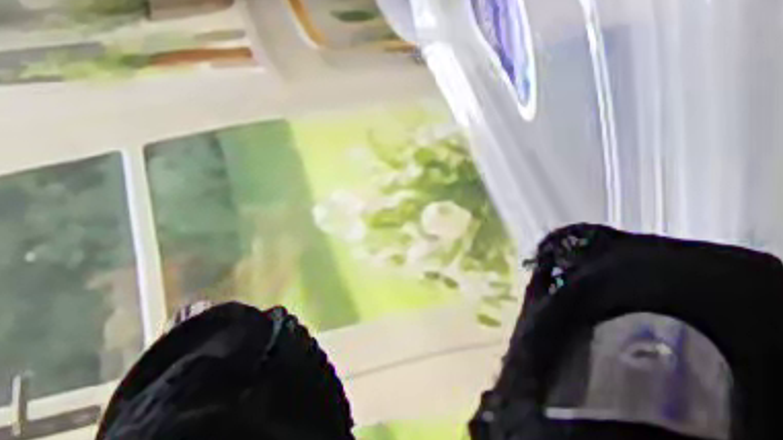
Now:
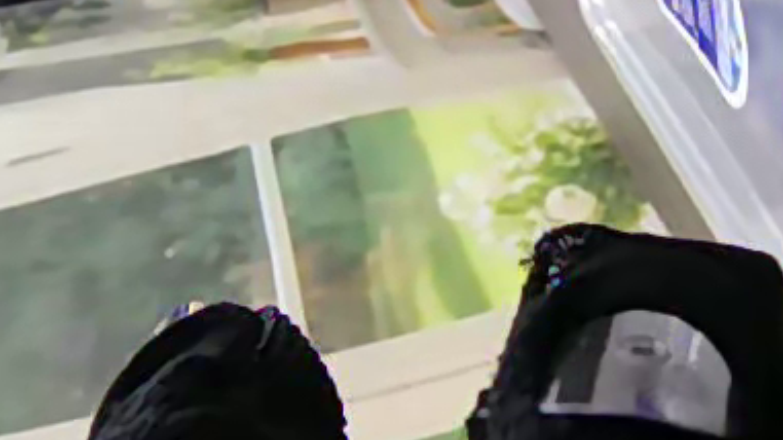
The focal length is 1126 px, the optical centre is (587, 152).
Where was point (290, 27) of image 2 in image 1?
[172, 34]
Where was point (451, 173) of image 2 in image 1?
[327, 186]
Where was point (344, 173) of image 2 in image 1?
[217, 183]
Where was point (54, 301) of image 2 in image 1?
out of view
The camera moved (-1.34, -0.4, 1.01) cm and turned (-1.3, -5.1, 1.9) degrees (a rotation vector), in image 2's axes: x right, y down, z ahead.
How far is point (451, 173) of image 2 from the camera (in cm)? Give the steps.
In image 1: (327, 186)
Lens distortion: small
Corrected for the turn = (327, 186) rotated by (1.3, 5.1, -1.9) degrees = (432, 167)
Shift in x = 432 - 451 = -19 px
Pixels from centre = 432 - 587 = -155 px
Depth = (focal length · move right - pixels from centre · move ahead) / shift = (1126 · (-1.34) - (-155) · 1.01) / (-19) = (-1508.84 - (-156.55)) / (-19) = -1352.29 / (-19) = 71.2 cm
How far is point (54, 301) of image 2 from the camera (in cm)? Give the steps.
In image 1: out of view, so can't triangulate
Estimated depth ≈ 62.1 cm
